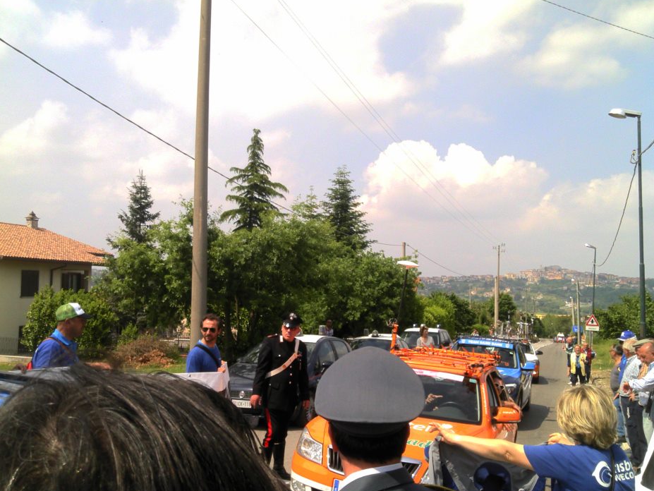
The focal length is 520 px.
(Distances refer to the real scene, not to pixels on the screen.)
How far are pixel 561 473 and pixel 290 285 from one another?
43.2 ft

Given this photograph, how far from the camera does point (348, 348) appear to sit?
12180mm

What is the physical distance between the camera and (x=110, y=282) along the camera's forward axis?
47.7 ft

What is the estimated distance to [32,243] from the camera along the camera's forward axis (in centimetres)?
3367

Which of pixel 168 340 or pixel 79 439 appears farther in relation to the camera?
pixel 168 340

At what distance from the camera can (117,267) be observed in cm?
1384

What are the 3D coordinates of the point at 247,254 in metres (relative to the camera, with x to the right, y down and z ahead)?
(-2.14, 0.24, 14.07)

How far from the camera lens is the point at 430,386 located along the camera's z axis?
21.1 feet

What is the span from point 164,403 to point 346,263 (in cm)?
2588

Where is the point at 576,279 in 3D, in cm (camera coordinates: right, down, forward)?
(2744, 377, 5763)

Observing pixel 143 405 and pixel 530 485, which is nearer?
pixel 143 405

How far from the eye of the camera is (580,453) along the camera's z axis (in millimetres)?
2777

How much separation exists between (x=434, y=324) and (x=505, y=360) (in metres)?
24.2

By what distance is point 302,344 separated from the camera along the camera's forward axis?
7.12 metres

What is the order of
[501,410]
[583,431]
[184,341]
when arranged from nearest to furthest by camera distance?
[583,431], [501,410], [184,341]

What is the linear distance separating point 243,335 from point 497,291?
46.5 m

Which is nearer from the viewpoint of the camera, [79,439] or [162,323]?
[79,439]

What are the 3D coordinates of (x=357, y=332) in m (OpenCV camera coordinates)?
(1.60, 4.59, 27.63)

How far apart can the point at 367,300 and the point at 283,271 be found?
41.3ft

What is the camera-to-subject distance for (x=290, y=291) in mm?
15653

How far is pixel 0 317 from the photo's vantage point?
28627 mm

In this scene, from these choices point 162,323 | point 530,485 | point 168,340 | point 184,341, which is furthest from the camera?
point 184,341

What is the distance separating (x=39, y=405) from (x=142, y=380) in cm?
15
